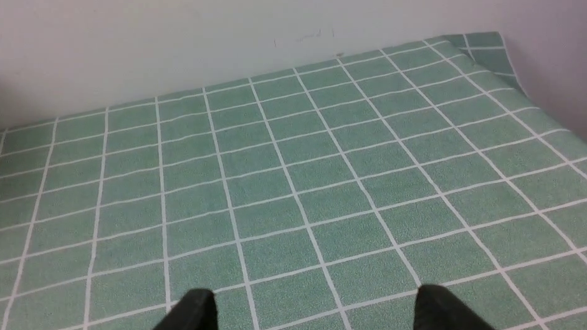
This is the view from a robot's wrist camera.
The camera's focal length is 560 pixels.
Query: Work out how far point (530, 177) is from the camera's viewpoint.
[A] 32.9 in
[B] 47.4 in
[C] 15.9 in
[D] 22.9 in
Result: C
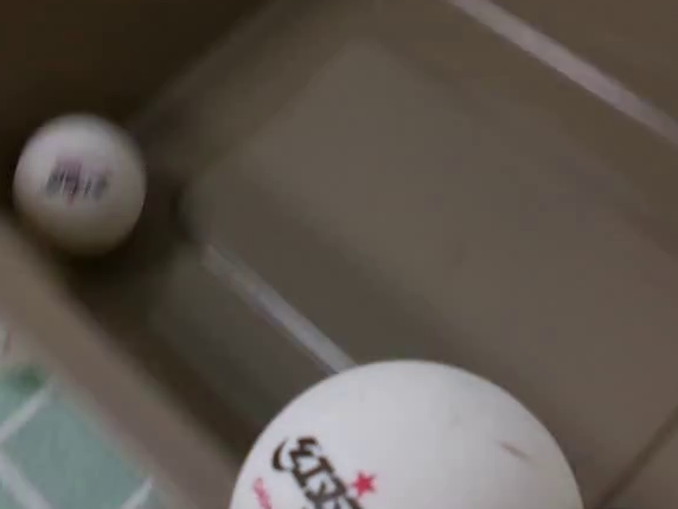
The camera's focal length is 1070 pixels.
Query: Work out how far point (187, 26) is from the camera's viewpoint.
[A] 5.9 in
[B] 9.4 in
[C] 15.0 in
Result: C
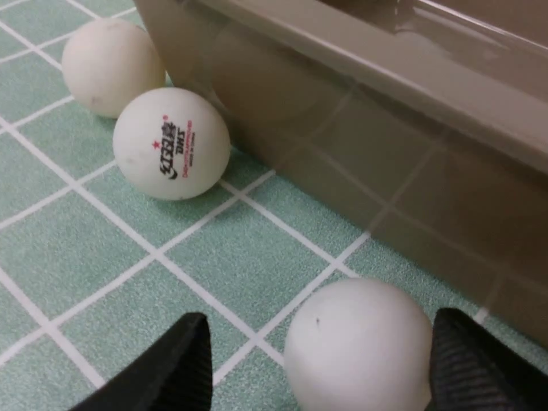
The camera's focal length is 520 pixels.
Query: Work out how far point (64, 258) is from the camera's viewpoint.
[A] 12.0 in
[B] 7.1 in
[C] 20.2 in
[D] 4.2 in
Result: B
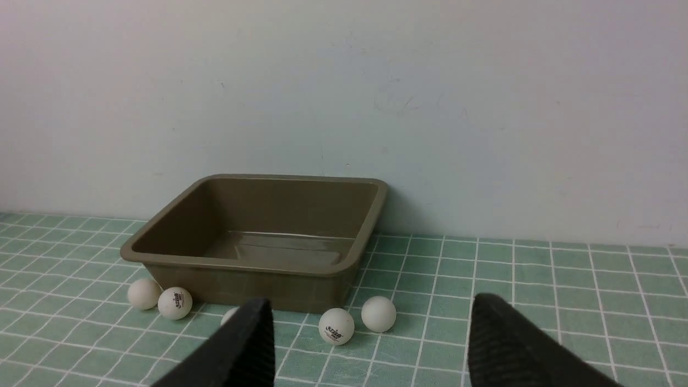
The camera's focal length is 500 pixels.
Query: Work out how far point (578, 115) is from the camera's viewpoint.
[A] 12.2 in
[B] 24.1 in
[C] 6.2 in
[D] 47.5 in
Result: B
